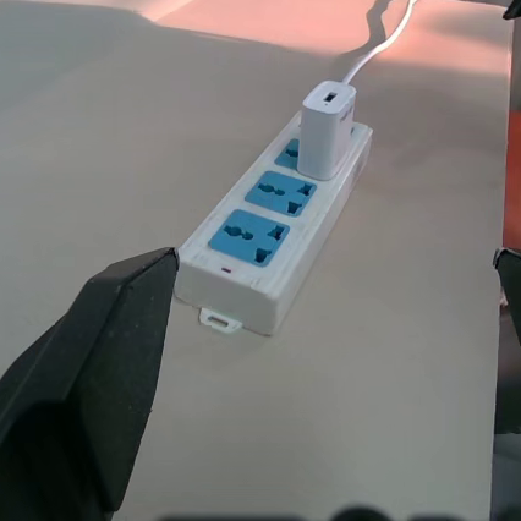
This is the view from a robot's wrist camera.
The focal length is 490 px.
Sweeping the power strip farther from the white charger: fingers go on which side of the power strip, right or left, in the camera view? right
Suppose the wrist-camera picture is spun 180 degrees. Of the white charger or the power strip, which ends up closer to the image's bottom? the white charger
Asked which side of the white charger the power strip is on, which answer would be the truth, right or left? left
